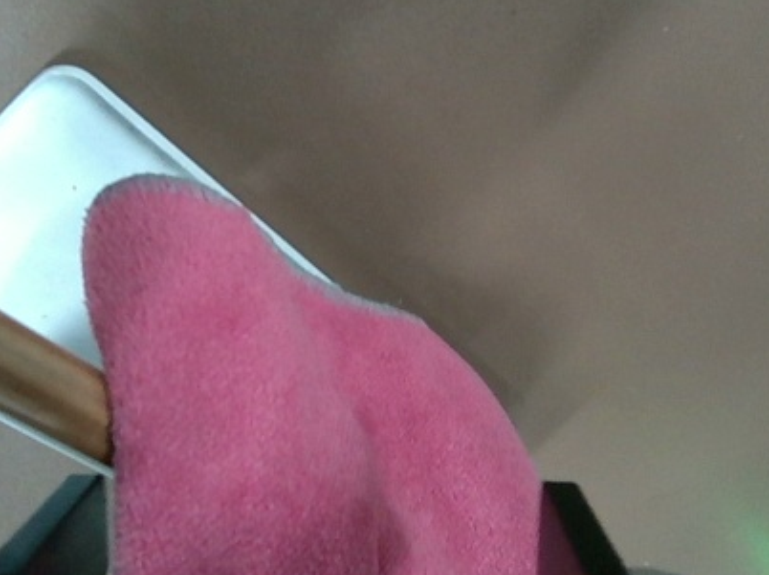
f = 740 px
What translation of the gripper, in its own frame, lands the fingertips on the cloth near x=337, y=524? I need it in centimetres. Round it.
0 centimeters right, 1 centimeter up, 2 centimeters back.
